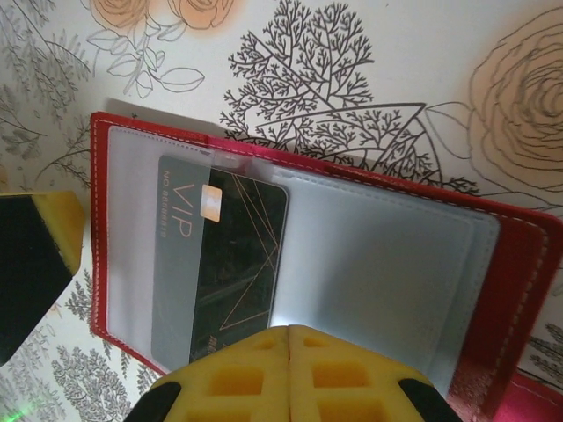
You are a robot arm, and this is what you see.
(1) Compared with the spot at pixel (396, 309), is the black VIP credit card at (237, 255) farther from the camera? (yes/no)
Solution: Yes
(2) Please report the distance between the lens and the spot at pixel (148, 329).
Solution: 15.1cm
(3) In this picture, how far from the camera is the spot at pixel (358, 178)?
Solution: 9.5cm
